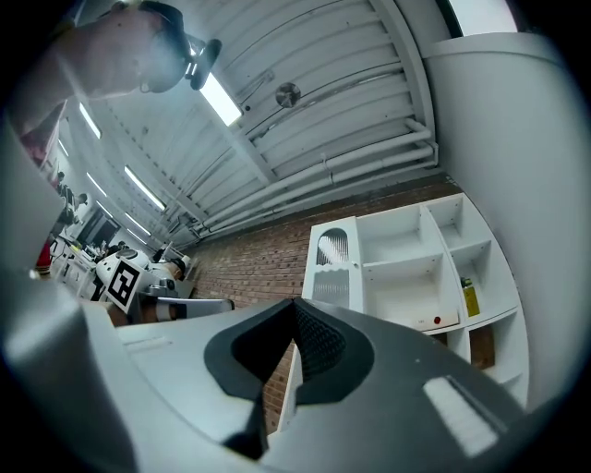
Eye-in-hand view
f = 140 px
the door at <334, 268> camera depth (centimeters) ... 68.3
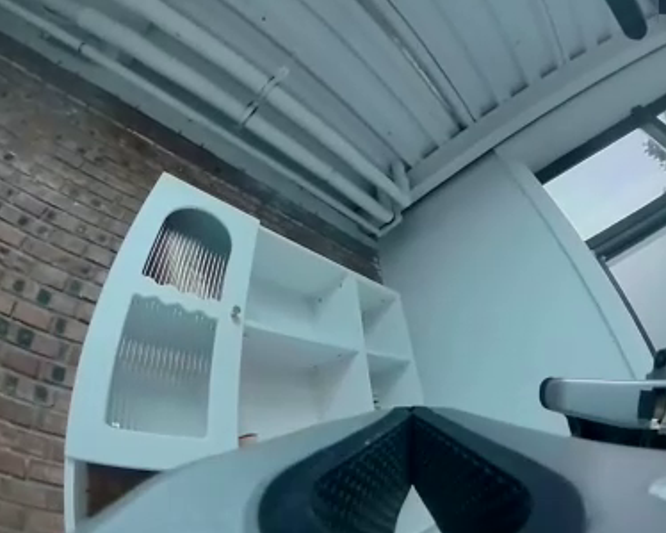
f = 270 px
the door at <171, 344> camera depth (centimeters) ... 67.6
